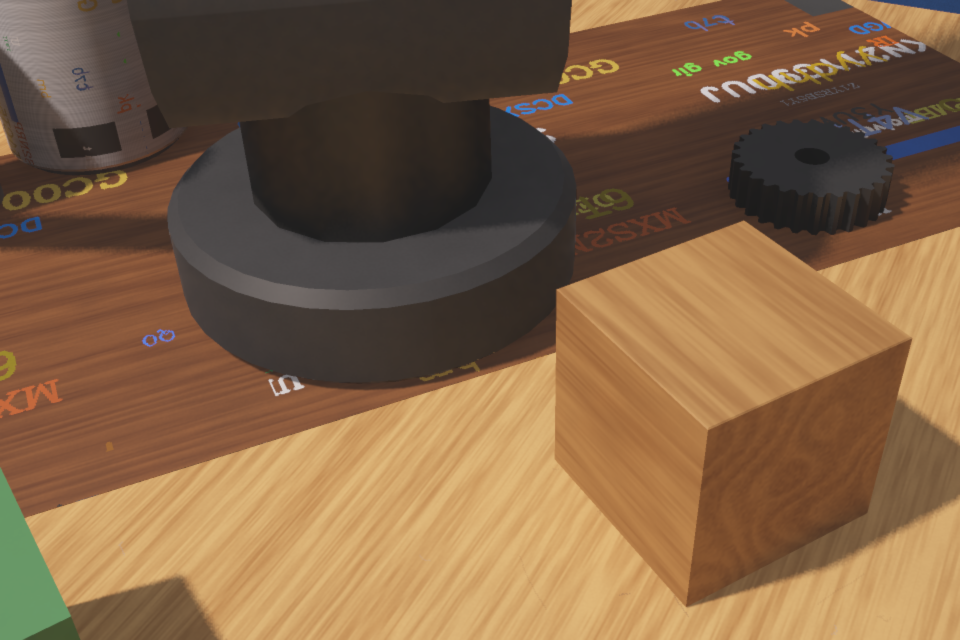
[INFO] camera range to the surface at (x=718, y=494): 25.0cm.
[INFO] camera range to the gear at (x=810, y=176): 39.7cm.
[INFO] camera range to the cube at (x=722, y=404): 24.0cm.
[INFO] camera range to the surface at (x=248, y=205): 35.7cm.
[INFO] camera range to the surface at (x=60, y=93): 42.0cm.
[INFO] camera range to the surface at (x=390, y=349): 32.7cm.
